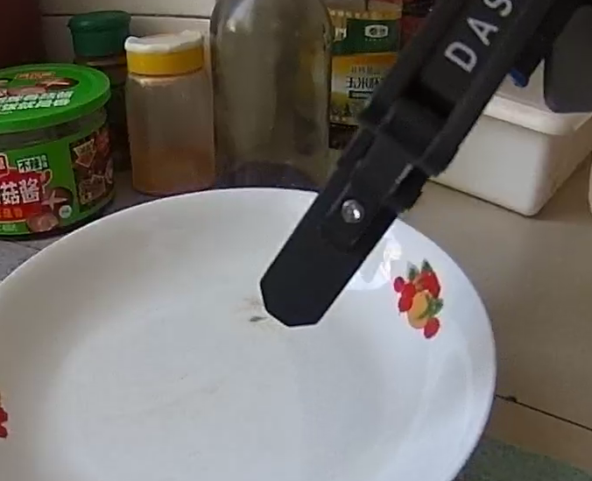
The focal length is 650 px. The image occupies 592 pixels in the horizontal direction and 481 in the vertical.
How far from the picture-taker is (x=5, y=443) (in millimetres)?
182

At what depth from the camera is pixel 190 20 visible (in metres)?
0.423

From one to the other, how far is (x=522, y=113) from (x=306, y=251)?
10.34 inches

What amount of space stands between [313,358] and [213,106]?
0.213m

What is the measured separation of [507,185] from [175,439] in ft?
0.964

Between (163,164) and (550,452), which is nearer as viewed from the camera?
(550,452)

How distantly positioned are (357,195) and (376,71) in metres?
0.341

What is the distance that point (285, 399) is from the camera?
0.702ft

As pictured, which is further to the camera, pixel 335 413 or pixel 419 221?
pixel 419 221

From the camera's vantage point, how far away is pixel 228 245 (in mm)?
255

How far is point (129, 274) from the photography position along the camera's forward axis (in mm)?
242

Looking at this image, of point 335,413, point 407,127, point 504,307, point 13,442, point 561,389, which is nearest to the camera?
point 407,127

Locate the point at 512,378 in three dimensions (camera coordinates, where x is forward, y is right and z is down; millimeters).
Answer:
(281, 98, 57)

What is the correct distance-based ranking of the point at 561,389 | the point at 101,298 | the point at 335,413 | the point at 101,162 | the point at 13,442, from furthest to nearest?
1. the point at 101,162
2. the point at 561,389
3. the point at 101,298
4. the point at 335,413
5. the point at 13,442

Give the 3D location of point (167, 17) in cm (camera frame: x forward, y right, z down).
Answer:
(43.0, -8.1, -15.5)

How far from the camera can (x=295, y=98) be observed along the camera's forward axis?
37.4 centimetres

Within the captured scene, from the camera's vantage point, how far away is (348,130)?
1.595 ft

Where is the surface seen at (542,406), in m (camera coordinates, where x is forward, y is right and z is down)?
(0.264, 0.108, 0.066)

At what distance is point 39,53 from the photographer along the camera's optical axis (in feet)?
1.492

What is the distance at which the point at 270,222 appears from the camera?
259 millimetres

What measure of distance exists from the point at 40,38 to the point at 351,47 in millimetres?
225

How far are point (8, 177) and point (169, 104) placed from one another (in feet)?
0.353

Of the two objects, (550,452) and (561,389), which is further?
(561,389)
